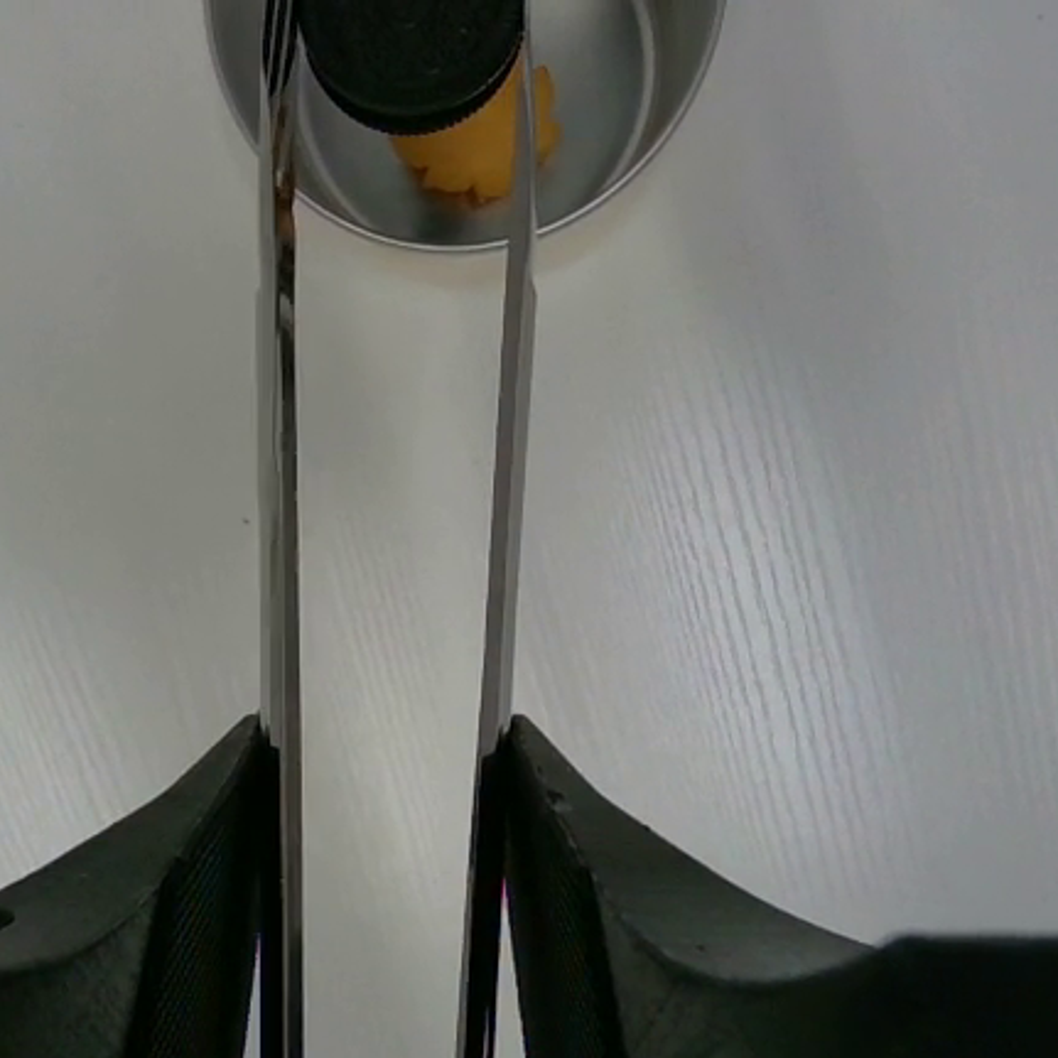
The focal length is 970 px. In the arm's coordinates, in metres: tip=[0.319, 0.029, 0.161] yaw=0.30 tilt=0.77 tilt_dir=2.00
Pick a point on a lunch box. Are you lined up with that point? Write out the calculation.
Lunch box: at (641, 99)
Going straight down, the gripper lands at: (450, 609)
Error right in the image ≈ 0.052 m
Error up in the image ≈ 0.144 m
Image right, in the arm's axes = (cos(yaw), sin(yaw)) = (cos(0.30), sin(0.30)) = (0.955, 0.296)
Image up, in the arm's axes = (-sin(yaw), cos(yaw)) = (-0.296, 0.955)
Move = error right × image right + error up × image up = 0.052 × (0.955, 0.296) + 0.144 × (-0.296, 0.955) = (0.007, 0.153) m
Target = tip + move = (0.319, 0.029) + (0.007, 0.153) = (0.326, 0.182) m
Distance to move = √(0.007² + 0.153²) = 0.153 m
Lined up (within 0.02 m)? 0.153 ≥ 0.02, so no
